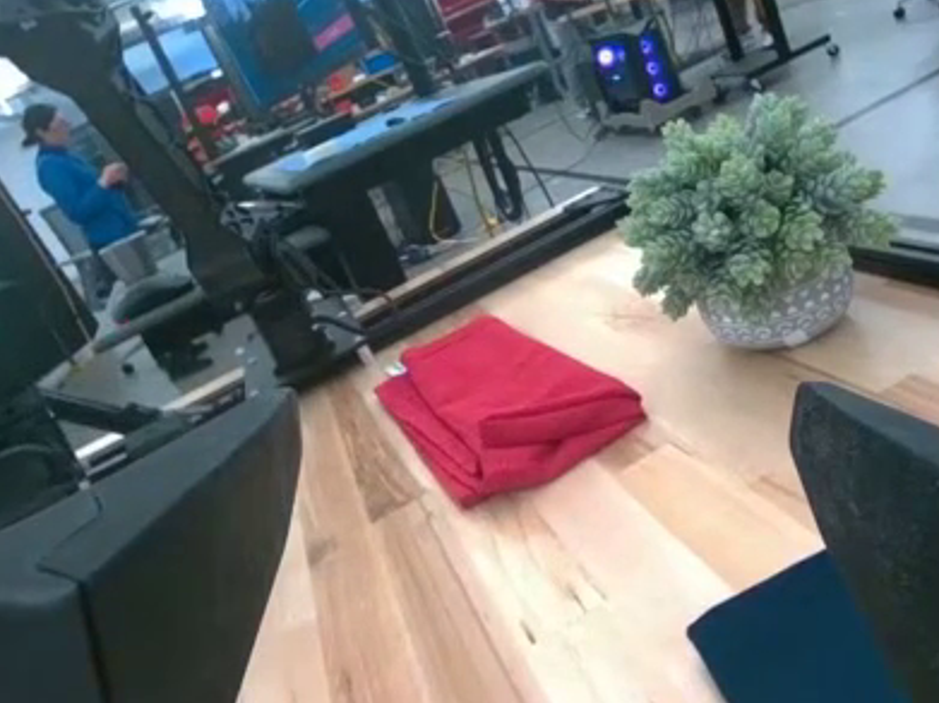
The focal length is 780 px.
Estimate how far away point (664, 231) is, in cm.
43.6
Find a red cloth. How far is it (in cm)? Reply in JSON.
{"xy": [488, 433], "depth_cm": 46.6}
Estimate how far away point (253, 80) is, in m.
1.47
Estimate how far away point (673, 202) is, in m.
0.43
